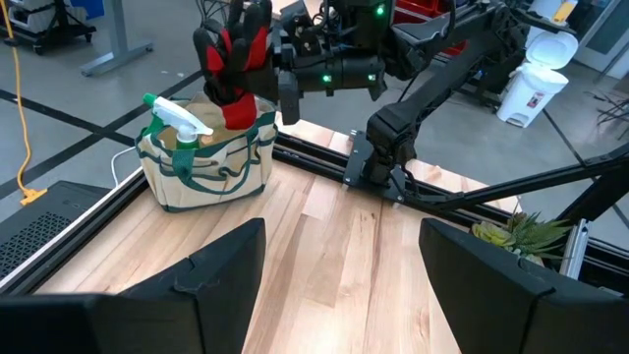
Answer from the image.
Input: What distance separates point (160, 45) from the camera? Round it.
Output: 289 centimetres.
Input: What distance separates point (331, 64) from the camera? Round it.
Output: 40 centimetres.
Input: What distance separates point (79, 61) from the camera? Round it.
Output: 237 centimetres.
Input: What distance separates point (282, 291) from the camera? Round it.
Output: 44 centimetres.
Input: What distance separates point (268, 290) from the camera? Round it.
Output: 44 centimetres.
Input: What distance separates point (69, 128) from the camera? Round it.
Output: 180 centimetres.
